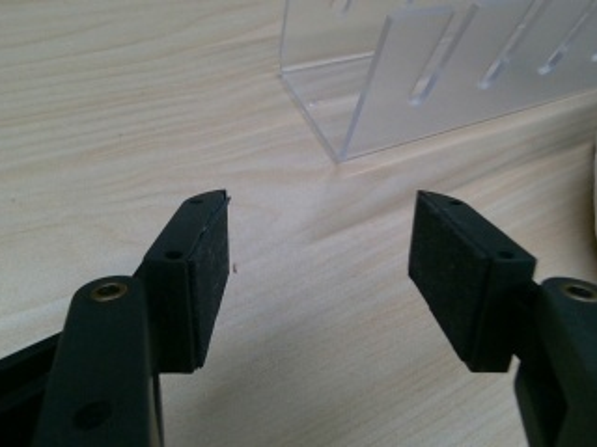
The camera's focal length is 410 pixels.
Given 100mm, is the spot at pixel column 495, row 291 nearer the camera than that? Yes.
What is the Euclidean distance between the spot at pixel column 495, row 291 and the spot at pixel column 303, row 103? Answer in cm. Approx. 14.6cm.
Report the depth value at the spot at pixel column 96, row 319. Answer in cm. Approx. 6.5cm.
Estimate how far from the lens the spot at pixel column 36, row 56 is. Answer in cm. Approx. 19.0cm.
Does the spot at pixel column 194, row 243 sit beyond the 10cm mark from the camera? No.
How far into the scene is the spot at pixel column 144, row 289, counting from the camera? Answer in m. Approx. 0.074m.
